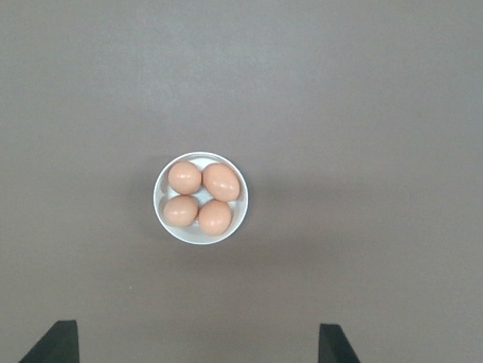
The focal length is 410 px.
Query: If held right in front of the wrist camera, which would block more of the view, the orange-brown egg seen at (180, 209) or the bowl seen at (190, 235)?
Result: the bowl
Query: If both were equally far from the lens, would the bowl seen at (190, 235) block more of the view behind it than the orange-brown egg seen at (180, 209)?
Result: yes
